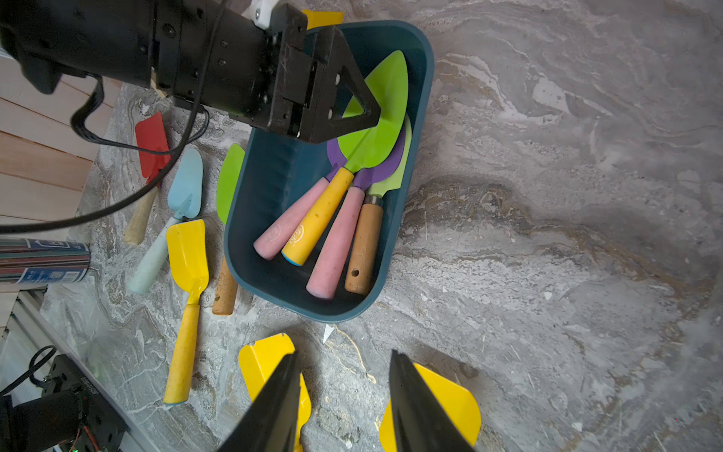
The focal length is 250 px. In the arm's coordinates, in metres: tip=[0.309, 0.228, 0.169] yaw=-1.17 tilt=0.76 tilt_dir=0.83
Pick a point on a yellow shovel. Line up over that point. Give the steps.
Yellow shovel: pixel (186, 234)
Where the gripper would land: (409, 316)
Error right in the image ≈ -0.279 m
Error up in the image ≈ 0.083 m
Image right, in the arm's axes = (cos(yaw), sin(yaw)) = (cos(-1.17), sin(-1.17)) = (0.390, -0.921)
Image up, in the arm's axes = (-sin(yaw), cos(yaw)) = (0.921, 0.390)
Move = error right × image right + error up × image up = -0.279 × (0.390, -0.921) + 0.083 × (0.921, 0.390) = (-0.032, 0.289) m
Goal = tip + move = (0.309, 0.228) + (-0.032, 0.289) = (0.277, 0.517) m
Length of the move = √((-0.032)² + 0.289²) = 0.291 m
Lined up before the move (within 0.02 m)? 0.291 ≥ 0.02, so no
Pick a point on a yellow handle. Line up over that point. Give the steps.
Yellow handle: pixel (302, 242)
Where the gripper would land: (409, 316)
Error right in the image ≈ -0.093 m
Error up in the image ≈ 0.063 m
Image right, in the arm's axes = (cos(yaw), sin(yaw)) = (cos(-1.17), sin(-1.17)) = (0.390, -0.921)
Image up, in the arm's axes = (-sin(yaw), cos(yaw)) = (0.921, 0.390)
Move = error right × image right + error up × image up = -0.093 × (0.390, -0.921) + 0.063 × (0.921, 0.390) = (0.022, 0.110) m
Goal = tip + move = (0.309, 0.228) + (0.022, 0.110) = (0.331, 0.338) m
Length of the move = √(0.022² + 0.110²) = 0.112 m
Lined up before the move (within 0.02 m)? 0.112 ≥ 0.02, so no
